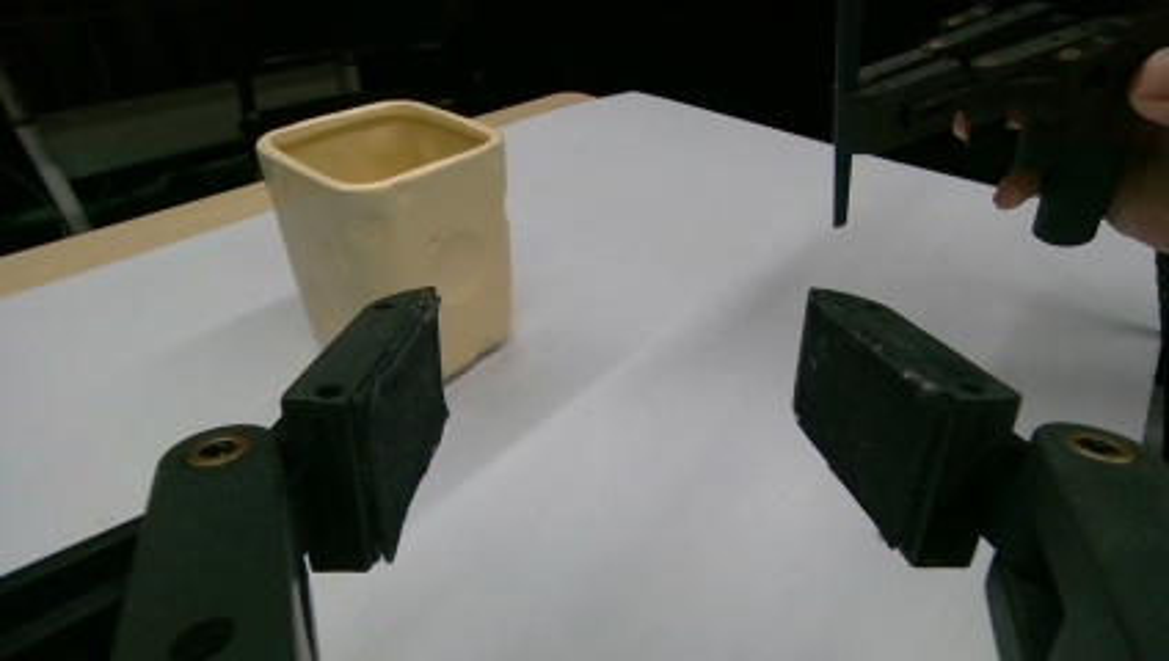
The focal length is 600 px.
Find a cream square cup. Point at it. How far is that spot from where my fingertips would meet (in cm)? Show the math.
Where the fingertips would meet: pixel (610, 304), depth ≈ 10.8 cm
Cream square cup: pixel (379, 158), depth ≈ 29.0 cm
Forward = object depth − fingertip depth = 29.0 − 10.8 = 18.2 cm
Right of the fingertips ≈ -10.4 cm
Down from the fingertips ≈ -7.9 cm
Distance = √(forward² + right² + down²) = √(18.2² + (-10.4)² + (-7.9)²) = 22.4 cm
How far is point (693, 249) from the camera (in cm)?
40.3
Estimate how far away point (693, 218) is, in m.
0.438
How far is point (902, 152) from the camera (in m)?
1.066
